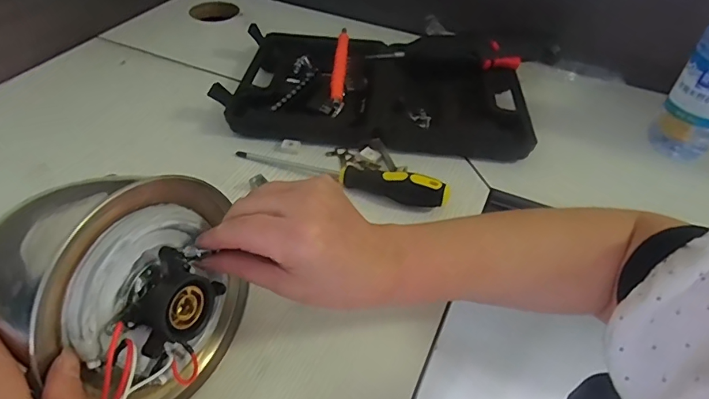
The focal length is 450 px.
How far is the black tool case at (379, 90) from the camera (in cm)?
55.7
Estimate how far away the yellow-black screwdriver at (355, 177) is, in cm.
45.4
